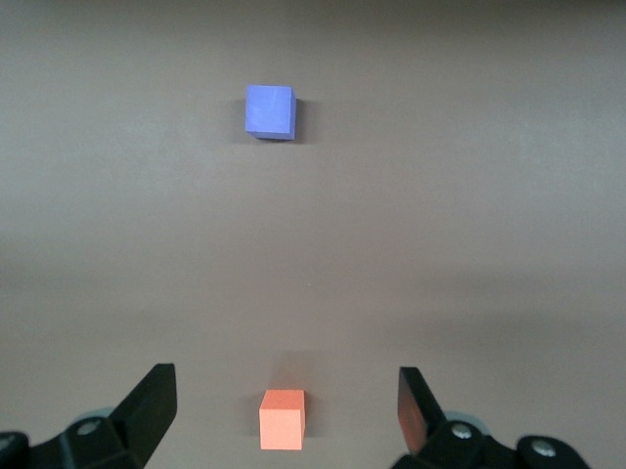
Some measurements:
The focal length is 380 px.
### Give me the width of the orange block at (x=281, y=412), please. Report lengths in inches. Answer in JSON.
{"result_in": 2.6}

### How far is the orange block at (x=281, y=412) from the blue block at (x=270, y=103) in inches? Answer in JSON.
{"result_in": 17.1}

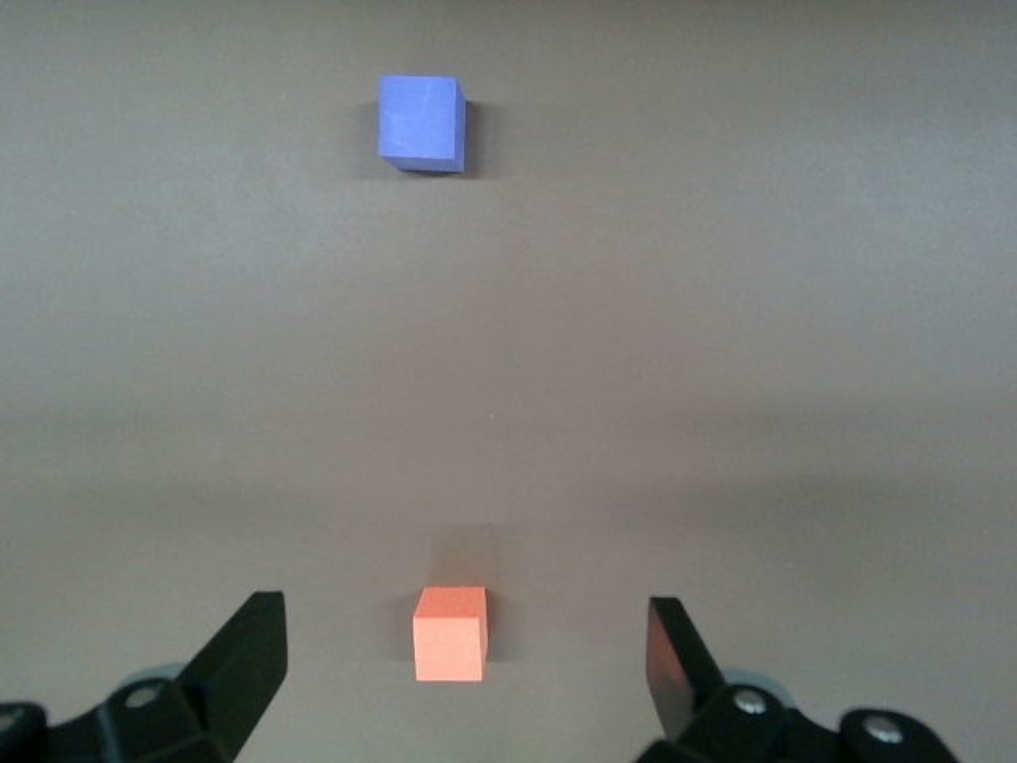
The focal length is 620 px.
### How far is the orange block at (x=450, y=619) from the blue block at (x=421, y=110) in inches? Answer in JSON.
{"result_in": 16.9}

